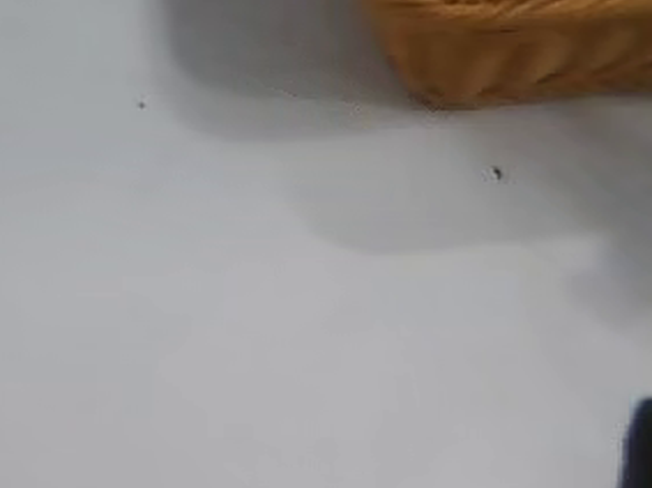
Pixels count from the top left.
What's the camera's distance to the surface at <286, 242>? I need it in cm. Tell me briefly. In camera coordinates, the surface at <286, 242> has a depth of 40.3 cm.
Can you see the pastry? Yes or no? no
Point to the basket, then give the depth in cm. <570, 33>, 38.9 cm
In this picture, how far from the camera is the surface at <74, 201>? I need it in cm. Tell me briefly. The surface at <74, 201> sits 40.7 cm from the camera.
